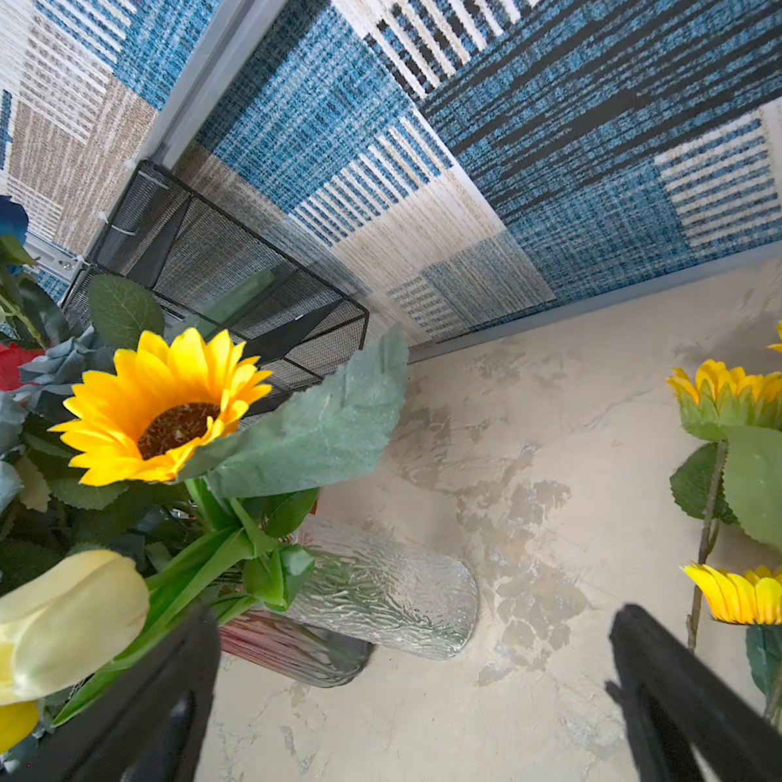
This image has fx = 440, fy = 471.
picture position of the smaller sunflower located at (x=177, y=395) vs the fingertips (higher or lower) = higher
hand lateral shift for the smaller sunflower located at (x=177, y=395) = left: 4 inches
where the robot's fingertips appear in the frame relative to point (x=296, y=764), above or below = above
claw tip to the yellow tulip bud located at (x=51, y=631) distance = 5 inches
